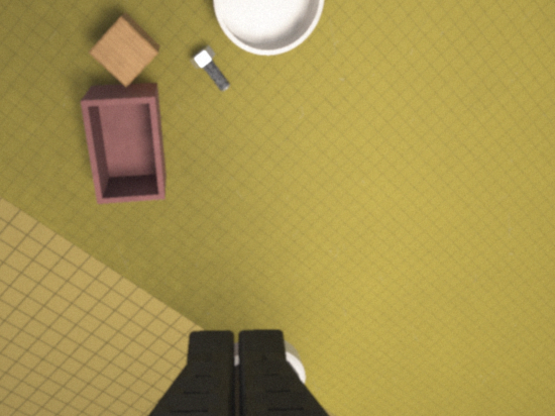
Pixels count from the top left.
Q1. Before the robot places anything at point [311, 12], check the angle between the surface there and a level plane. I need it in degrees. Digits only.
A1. 87

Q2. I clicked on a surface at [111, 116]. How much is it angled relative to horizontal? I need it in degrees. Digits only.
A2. 0

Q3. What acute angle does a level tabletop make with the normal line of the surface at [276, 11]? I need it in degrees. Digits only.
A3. 90

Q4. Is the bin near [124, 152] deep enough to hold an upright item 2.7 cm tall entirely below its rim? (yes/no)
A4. yes

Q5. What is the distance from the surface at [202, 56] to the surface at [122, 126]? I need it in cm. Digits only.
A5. 8.4

